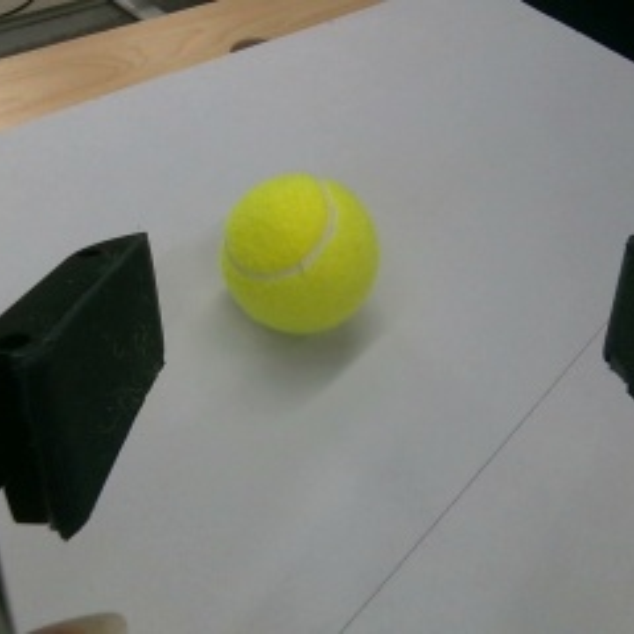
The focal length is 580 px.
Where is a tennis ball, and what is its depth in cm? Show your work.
Location: (299, 252)
Opposite edges: (284, 331), (315, 178)
Span in pixels = sqrt((315 - 284)^2 + (331 - 178)^2) = 156 px
Real span: about 6.2 cm
Depth = focal length * real span / span in pixels = 580 * 6.2 / 156 = 23.1 cm
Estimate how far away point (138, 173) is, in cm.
31.0
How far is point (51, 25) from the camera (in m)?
1.654
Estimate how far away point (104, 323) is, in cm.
8.3
